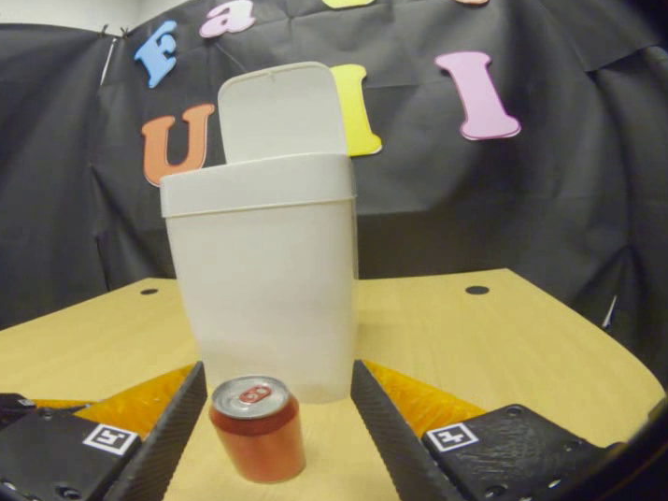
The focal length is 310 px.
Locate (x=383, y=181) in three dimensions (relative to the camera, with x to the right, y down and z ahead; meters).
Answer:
(0.129, -0.193, 0.724)

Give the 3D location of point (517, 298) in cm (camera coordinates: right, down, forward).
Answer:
(38.9, 11.5, 52.7)

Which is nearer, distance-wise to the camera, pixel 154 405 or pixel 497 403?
pixel 154 405

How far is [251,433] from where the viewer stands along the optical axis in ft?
0.486

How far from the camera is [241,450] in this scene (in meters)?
0.152

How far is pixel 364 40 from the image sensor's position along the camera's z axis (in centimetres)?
66.3

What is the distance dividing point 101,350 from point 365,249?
0.660 m

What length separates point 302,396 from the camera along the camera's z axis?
30.7cm

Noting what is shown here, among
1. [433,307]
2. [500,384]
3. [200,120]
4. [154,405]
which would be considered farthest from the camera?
[200,120]

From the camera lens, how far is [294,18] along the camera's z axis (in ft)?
2.252

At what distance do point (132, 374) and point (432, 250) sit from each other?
28.12 inches

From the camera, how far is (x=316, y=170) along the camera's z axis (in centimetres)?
24.5

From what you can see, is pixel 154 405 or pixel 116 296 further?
pixel 116 296

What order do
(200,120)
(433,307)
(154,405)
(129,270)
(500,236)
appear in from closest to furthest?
(154,405), (433,307), (500,236), (200,120), (129,270)

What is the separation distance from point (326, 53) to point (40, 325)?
46.26 inches

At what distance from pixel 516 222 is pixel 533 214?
0.061 meters

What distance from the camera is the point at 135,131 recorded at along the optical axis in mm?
840

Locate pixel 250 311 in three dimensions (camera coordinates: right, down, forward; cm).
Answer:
(-8.0, 7.0, 27.9)

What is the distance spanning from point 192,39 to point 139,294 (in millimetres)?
1079

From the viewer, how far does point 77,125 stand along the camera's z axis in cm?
75.7

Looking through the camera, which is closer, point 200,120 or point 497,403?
point 497,403

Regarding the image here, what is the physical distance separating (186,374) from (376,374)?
9.9 centimetres

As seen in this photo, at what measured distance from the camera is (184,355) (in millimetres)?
400
